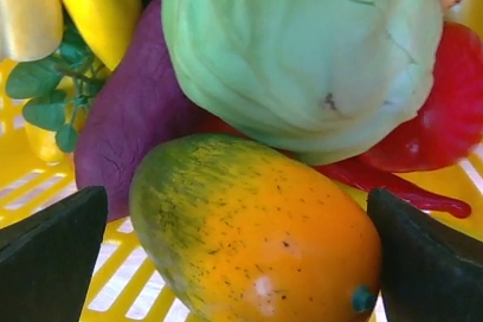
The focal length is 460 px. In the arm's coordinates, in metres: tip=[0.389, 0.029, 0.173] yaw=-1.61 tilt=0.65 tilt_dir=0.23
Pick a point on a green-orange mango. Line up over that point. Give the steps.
Green-orange mango: pixel (258, 242)
Where the gripper would land: (234, 199)
Error right in the picture ≈ 0.015 m
Error up in the picture ≈ 0.004 m
Picture right, in the arm's axes = (cos(yaw), sin(yaw)) = (cos(-1.61), sin(-1.61)) = (-0.039, -0.999)
Picture up, in the arm's axes = (-sin(yaw), cos(yaw)) = (0.999, -0.039)
Move = error right × picture right + error up × picture up = 0.015 × (-0.039, -0.999) + 0.004 × (0.999, -0.039) = (0.003, -0.015) m
Goal = tip + move = (0.389, 0.029) + (0.003, -0.015) = (0.392, 0.014) m
Length of the move = √(0.003² + (-0.015)²) = 0.015 m
Already lined up (within 0.02 m)? 0.015 < 0.02, so yes
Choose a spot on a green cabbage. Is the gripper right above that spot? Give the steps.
Green cabbage: pixel (300, 18)
Where the gripper would land: (234, 199)
Error right in the picture ≈ 0.021 m
Error up in the picture ≈ 0.057 m
Picture right, in the arm's axes = (cos(yaw), sin(yaw)) = (cos(-1.61), sin(-1.61)) = (-0.039, -0.999)
Picture up, in the arm's axes = (-sin(yaw), cos(yaw)) = (0.999, -0.039)
Move = error right × picture right + error up × picture up = 0.021 × (-0.039, -0.999) + 0.057 × (0.999, -0.039) = (0.056, -0.023) m
Goal = tip + move = (0.389, 0.029) + (0.056, -0.023) = (0.445, 0.006) m
Length of the move = √(0.056² + (-0.023)²) = 0.061 m
Lined up (within 0.02 m)? 0.061 ≥ 0.02, so no
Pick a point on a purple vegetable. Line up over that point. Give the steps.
Purple vegetable: pixel (129, 111)
Where the gripper would land: (234, 199)
Error right in the picture ≈ -0.056 m
Error up in the picture ≈ 0.019 m
Picture right, in the arm's axes = (cos(yaw), sin(yaw)) = (cos(-1.61), sin(-1.61)) = (-0.039, -0.999)
Picture up, in the arm's axes = (-sin(yaw), cos(yaw)) = (0.999, -0.039)
Move = error right × picture right + error up × picture up = -0.056 × (-0.039, -0.999) + 0.019 × (0.999, -0.039) = (0.021, 0.055) m
Goal = tip + move = (0.389, 0.029) + (0.021, 0.055) = (0.410, 0.084) m
Length of the move = √(0.021² + 0.055²) = 0.059 m
Already lined up (within 0.02 m)? 0.059 ≥ 0.02, so no
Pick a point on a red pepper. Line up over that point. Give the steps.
Red pepper: pixel (448, 101)
Where the gripper would land: (234, 199)
Error right in the picture ≈ 0.079 m
Error up in the picture ≈ 0.021 m
Picture right, in the arm's axes = (cos(yaw), sin(yaw)) = (cos(-1.61), sin(-1.61)) = (-0.039, -0.999)
Picture up, in the arm's axes = (-sin(yaw), cos(yaw)) = (0.999, -0.039)
Move = error right × picture right + error up × picture up = 0.079 × (-0.039, -0.999) + 0.021 × (0.999, -0.039) = (0.018, -0.080) m
Goal = tip + move = (0.389, 0.029) + (0.018, -0.080) = (0.407, -0.051) m
Length of the move = √(0.018² + (-0.080)²) = 0.082 m
Already lined up (within 0.02 m)? 0.082 ≥ 0.02, so no
